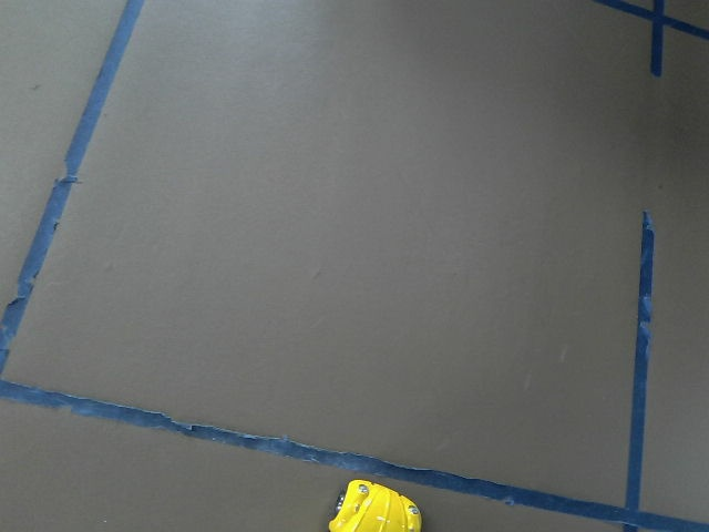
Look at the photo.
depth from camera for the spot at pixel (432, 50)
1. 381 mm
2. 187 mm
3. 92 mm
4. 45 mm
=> 1
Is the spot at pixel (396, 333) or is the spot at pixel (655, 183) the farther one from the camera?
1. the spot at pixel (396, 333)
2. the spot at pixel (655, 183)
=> 2
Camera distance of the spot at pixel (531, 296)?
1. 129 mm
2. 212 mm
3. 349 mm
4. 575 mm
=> 3
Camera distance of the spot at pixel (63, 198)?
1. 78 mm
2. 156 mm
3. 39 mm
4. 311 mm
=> 4
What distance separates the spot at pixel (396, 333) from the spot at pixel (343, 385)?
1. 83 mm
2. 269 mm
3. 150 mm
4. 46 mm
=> 4
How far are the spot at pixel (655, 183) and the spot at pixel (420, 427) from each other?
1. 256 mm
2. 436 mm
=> 1
